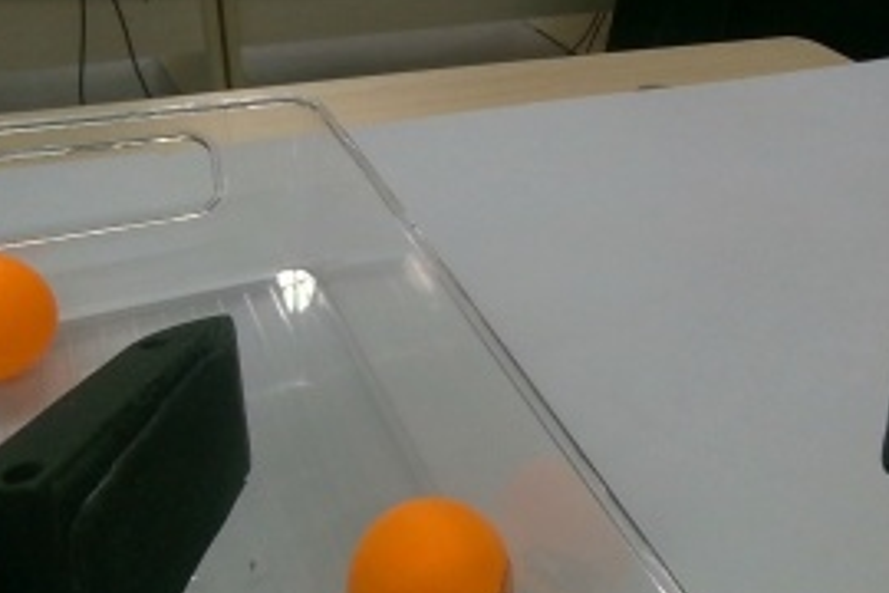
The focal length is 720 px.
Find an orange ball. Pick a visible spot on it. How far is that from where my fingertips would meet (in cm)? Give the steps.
Where the fingertips would meet: at (555, 347), depth ~ 11.4 cm
Orange ball: at (429, 571), depth ~ 16.5 cm
Forward = object depth - fingertip depth = 16.5 - 11.4 = 5.1 cm
Right of the fingertips ~ -2.5 cm
Down from the fingertips ~ 5.5 cm
Straight-line distance = sqrt(forward**2 + right**2 + down**2) = sqrt(5.1**2 + (-2.5)**2 + 5.5**2) = 7.9 cm
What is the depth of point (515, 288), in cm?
31.0
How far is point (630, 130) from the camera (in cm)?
43.8
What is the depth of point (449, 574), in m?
0.165
